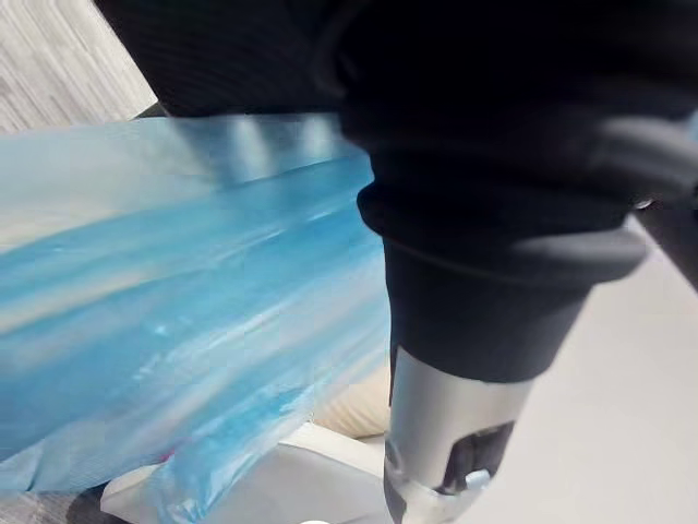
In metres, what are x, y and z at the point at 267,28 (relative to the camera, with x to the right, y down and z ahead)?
(-0.019, -0.049, 0.067)

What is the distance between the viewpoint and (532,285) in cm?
7.1

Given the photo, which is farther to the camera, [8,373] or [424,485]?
[8,373]

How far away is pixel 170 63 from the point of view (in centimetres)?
6.9

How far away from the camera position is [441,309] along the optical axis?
0.083m

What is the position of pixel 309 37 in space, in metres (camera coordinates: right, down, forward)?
(-0.008, -0.039, 0.055)

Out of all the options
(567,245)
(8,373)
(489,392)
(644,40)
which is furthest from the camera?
(8,373)

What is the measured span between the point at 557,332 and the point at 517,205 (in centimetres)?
3.7

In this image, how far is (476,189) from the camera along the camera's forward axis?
0.211 ft

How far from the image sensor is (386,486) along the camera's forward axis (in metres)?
0.133

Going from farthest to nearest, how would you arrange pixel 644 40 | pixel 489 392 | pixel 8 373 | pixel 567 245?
pixel 8 373
pixel 489 392
pixel 567 245
pixel 644 40

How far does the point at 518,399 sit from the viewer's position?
9.4 centimetres

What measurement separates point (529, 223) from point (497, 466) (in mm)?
92

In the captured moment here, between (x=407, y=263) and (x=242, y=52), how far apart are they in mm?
58

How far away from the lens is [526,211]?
6.4 centimetres

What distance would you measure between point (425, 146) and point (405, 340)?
5.4 centimetres

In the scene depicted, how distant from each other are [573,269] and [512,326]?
1.9 cm

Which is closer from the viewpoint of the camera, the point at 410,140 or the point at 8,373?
the point at 410,140

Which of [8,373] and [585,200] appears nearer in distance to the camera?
[585,200]

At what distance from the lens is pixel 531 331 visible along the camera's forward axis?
7.9 centimetres

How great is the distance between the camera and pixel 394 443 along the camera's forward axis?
11.9 centimetres

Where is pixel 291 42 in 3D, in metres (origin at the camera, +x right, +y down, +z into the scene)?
(-0.014, -0.047, 0.067)

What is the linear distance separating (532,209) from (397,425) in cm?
8.4
